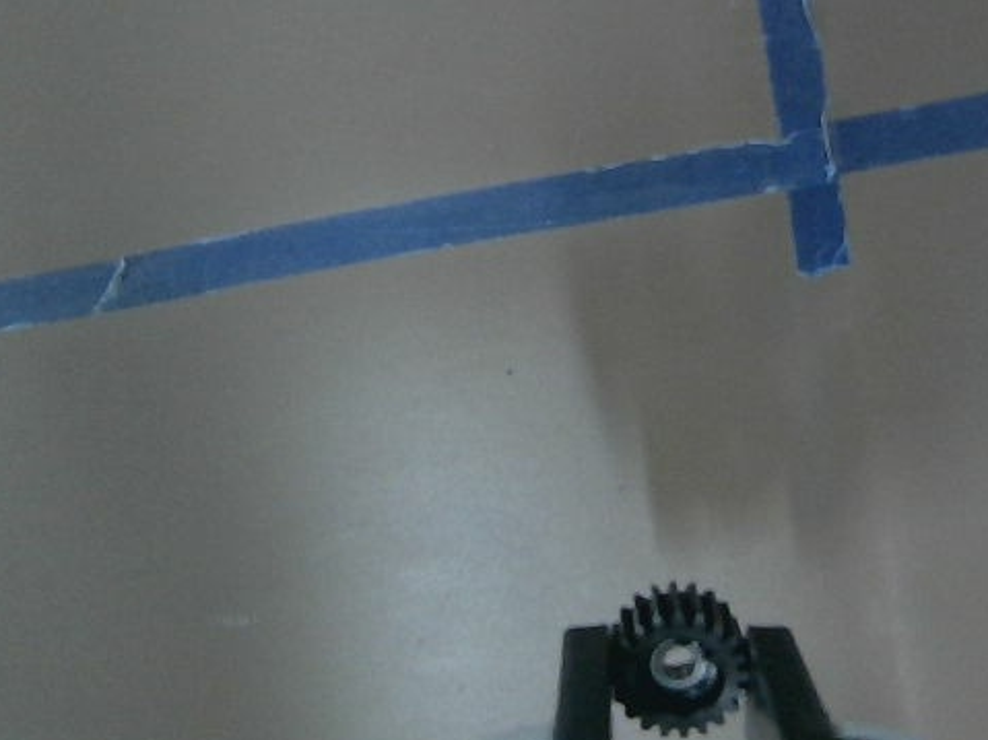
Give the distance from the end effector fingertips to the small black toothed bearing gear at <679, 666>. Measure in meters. 0.016 m.
